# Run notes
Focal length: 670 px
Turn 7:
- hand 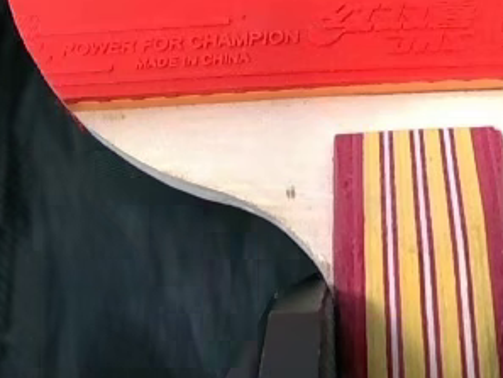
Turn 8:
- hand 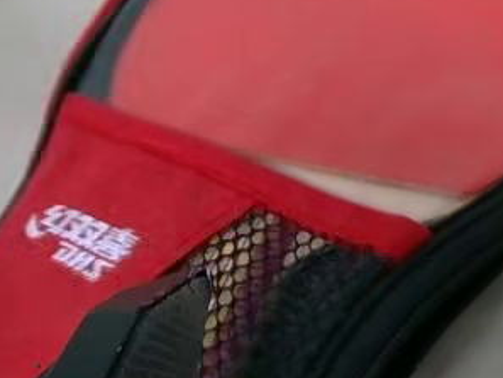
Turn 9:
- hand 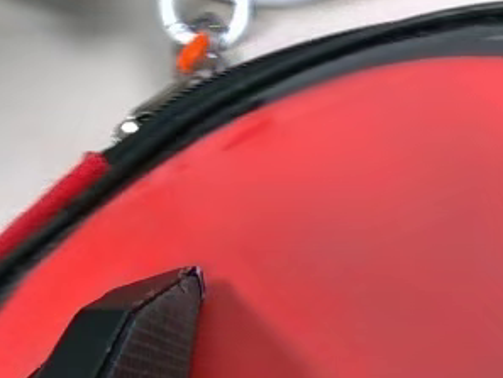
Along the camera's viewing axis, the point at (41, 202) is 12 cm out.
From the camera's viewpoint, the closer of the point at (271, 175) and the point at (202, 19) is the point at (271, 175).
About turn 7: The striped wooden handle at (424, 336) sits 8 cm from the camera.
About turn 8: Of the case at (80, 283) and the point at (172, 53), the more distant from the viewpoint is the point at (172, 53).
